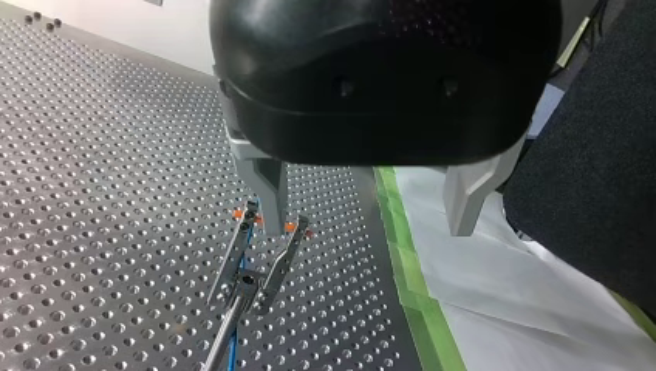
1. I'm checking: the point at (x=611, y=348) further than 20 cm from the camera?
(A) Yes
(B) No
A
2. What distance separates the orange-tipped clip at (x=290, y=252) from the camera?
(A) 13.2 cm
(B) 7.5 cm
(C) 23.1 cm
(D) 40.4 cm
C
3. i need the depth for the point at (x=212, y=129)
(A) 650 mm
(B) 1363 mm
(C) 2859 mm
A
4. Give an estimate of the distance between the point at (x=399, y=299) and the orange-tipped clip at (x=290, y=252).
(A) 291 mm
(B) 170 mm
A
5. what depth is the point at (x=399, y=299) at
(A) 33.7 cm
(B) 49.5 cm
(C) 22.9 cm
B
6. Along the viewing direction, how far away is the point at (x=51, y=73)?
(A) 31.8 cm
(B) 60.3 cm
B
